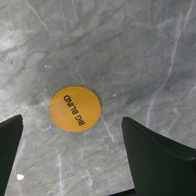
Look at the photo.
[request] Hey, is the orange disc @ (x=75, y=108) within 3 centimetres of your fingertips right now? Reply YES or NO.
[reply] YES
